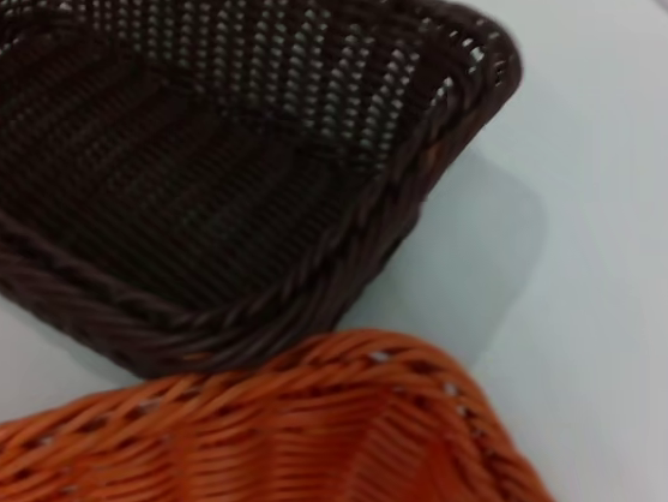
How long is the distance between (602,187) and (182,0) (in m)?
0.256

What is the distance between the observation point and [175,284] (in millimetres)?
349

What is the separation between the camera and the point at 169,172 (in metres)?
0.393

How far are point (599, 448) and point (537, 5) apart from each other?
329 mm

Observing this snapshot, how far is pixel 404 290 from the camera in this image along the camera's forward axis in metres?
0.361

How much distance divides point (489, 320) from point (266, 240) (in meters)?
0.118

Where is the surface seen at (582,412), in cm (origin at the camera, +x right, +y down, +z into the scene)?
(11.2, 7.3, 32.8)

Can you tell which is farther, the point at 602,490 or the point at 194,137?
the point at 194,137

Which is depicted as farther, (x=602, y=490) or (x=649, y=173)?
(x=649, y=173)

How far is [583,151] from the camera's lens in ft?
1.411

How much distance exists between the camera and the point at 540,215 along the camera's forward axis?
398 mm

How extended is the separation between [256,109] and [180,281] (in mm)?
117

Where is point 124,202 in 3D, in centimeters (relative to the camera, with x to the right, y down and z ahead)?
(-10.8, -2.5, 37.7)

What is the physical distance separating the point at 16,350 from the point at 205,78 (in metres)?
0.185

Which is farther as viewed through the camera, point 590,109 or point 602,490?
point 590,109

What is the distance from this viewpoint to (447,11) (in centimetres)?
33.5

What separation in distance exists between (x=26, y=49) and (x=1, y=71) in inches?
0.89

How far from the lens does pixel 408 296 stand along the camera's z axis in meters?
0.358

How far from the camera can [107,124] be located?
1.349 feet

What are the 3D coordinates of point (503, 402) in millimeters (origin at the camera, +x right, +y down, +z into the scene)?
(76, 68, 326)

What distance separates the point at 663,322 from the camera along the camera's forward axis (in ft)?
1.186
